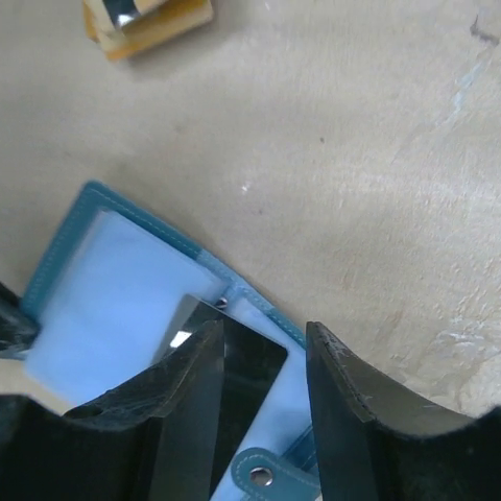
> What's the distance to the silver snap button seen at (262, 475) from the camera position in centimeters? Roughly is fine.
18 centimetres
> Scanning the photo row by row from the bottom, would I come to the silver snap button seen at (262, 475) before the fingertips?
yes
